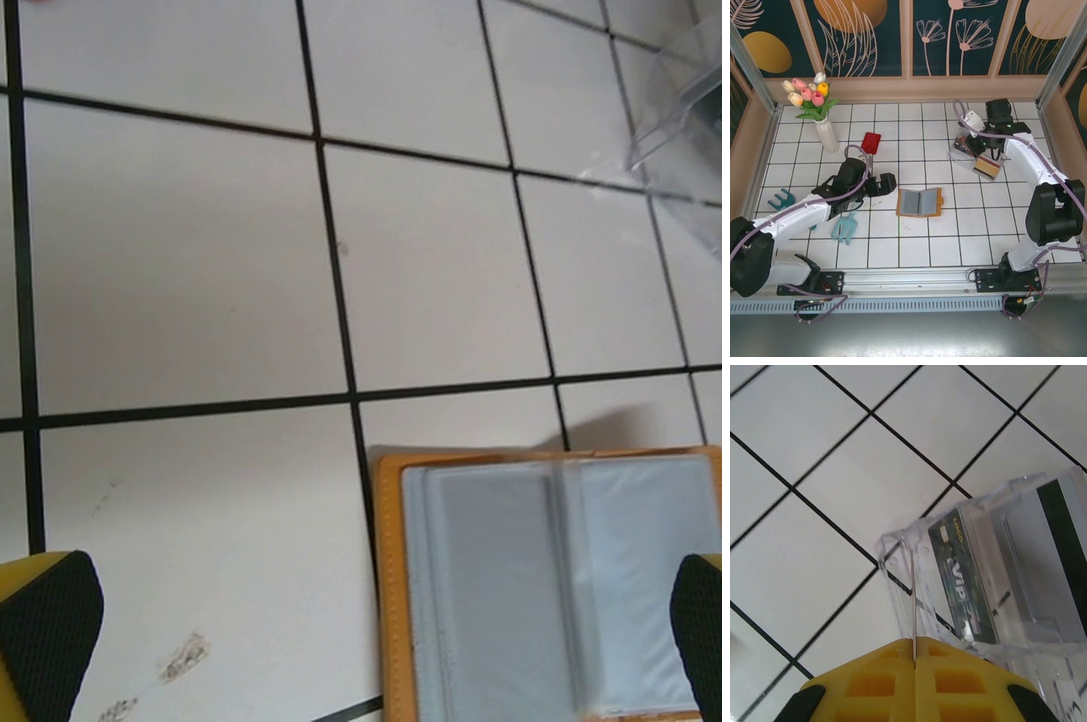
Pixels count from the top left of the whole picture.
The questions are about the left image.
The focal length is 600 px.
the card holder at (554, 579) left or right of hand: Right.
